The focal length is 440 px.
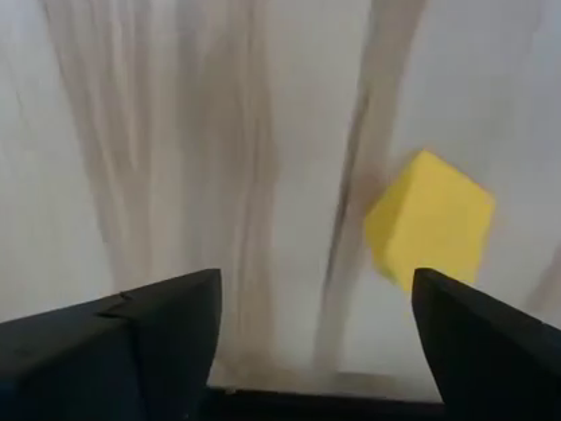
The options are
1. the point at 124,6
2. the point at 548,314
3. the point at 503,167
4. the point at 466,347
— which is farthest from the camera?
the point at 548,314

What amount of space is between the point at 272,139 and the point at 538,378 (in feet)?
0.32

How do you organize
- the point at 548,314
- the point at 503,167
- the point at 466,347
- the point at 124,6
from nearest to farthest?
1. the point at 466,347
2. the point at 124,6
3. the point at 503,167
4. the point at 548,314

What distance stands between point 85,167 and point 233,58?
5.9 cm

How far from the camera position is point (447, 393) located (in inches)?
3.46

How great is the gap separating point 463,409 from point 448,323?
16mm

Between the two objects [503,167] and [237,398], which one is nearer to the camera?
[503,167]

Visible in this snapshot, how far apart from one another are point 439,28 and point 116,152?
103 millimetres

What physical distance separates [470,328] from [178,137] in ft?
0.32

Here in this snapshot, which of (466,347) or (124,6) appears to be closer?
(466,347)

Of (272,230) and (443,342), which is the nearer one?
(443,342)

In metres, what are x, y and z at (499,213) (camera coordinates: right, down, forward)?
(0.076, 0.001, 0.151)

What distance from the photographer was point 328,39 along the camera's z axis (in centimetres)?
12.3

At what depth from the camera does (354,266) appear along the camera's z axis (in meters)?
0.16

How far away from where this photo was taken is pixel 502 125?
0.14 meters

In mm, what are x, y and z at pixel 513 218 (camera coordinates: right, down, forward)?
(81, 3, 152)

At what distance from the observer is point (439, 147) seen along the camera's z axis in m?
0.14

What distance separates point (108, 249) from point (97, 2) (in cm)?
8.1

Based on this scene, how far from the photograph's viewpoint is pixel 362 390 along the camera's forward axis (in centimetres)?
19.5

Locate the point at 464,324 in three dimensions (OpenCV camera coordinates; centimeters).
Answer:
(3.4, 2.1, 8.0)

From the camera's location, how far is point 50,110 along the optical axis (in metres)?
0.13

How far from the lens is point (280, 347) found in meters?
0.18

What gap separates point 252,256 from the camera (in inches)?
6.20
